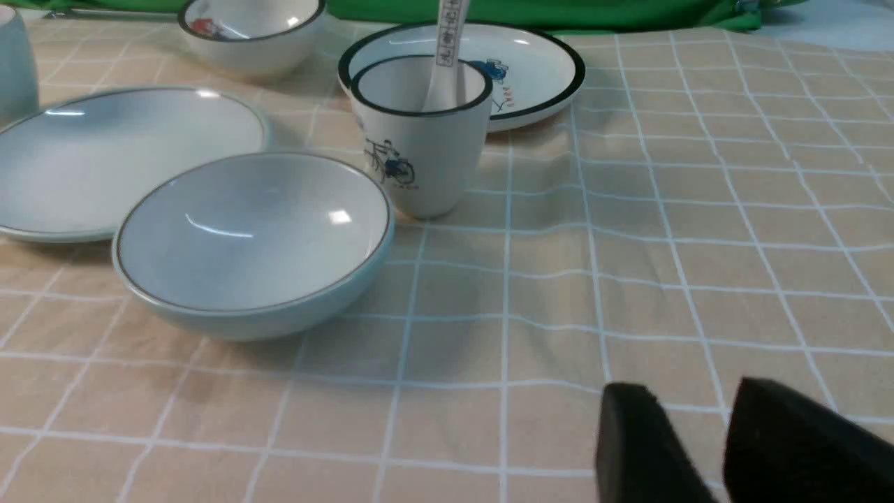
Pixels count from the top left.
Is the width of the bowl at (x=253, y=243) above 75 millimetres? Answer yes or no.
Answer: Yes.
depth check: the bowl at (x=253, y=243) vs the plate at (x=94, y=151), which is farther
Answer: The plate.
